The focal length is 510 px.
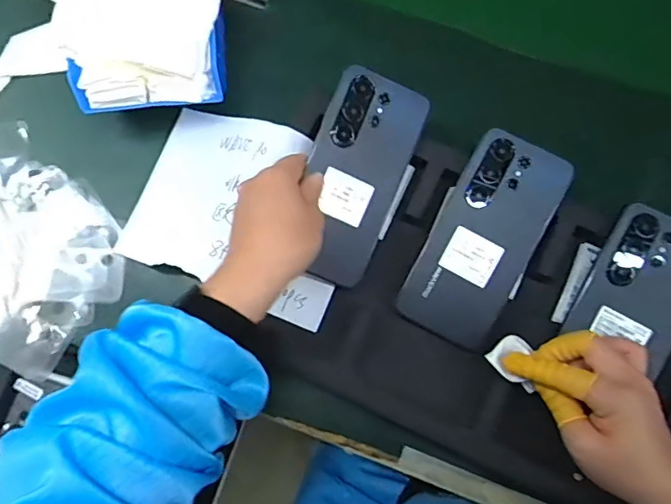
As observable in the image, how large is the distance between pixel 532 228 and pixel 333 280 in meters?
0.166

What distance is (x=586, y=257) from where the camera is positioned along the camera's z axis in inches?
16.54

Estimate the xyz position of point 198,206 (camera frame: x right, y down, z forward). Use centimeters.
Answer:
(-11.5, -3.8, 42.4)

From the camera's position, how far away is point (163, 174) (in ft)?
1.487

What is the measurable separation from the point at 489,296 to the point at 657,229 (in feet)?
0.443

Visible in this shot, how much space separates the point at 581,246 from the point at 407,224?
145mm

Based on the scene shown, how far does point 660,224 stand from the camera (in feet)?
1.267

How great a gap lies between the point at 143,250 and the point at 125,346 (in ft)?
0.536

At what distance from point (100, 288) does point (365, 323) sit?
9.03 inches

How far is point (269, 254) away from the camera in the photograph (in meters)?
0.315

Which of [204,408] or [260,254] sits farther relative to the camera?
[260,254]

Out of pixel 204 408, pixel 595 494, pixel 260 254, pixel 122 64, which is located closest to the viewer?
pixel 204 408

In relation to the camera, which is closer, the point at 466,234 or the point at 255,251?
the point at 255,251

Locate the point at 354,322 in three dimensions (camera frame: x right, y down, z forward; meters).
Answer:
(0.015, 0.057, 0.408)

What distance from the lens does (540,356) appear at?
0.370 m

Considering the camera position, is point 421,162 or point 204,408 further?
point 421,162

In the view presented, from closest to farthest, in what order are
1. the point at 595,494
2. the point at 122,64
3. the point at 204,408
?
1. the point at 204,408
2. the point at 595,494
3. the point at 122,64

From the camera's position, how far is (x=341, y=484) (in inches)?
22.53

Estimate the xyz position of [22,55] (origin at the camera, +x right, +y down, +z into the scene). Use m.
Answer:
(-0.302, -0.190, 0.488)

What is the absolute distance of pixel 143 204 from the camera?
0.450m

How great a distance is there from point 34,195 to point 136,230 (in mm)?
100

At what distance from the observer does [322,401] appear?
0.407 meters

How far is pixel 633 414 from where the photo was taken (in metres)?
0.324
